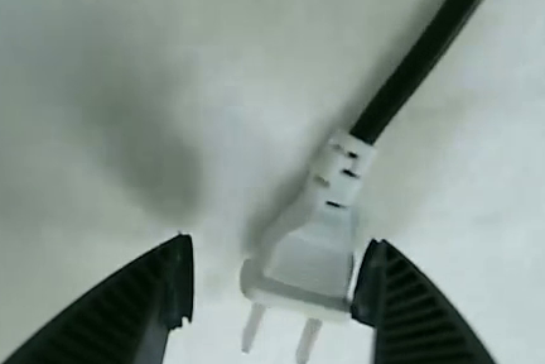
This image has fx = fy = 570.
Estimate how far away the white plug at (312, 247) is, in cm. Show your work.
Actual span ≈ 2.1 cm
Opposite edges: (262, 239), (356, 255)
Span in pixels = √((356 - 262)² + (255 - 239)²) = 95 px
Depth = focal length × actual span / span in pixels = 570 × 2.1 / 95 = 12.6 cm
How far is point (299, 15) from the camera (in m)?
0.11
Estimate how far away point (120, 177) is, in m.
0.12
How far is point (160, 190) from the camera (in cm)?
12.5
